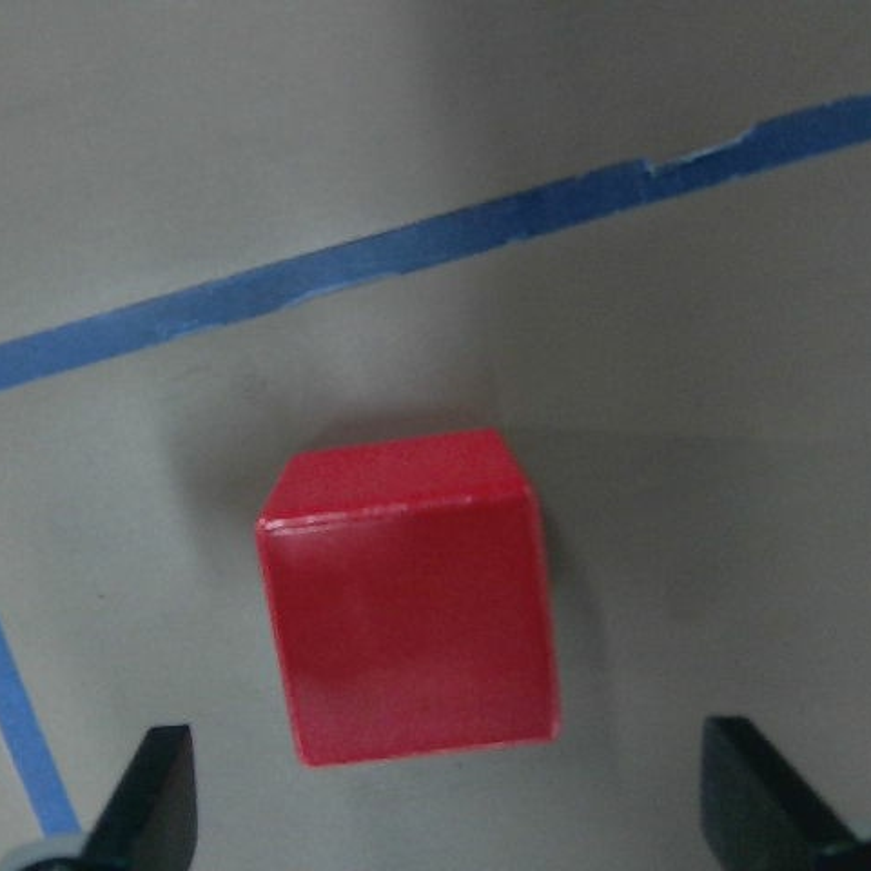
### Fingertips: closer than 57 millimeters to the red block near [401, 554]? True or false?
true

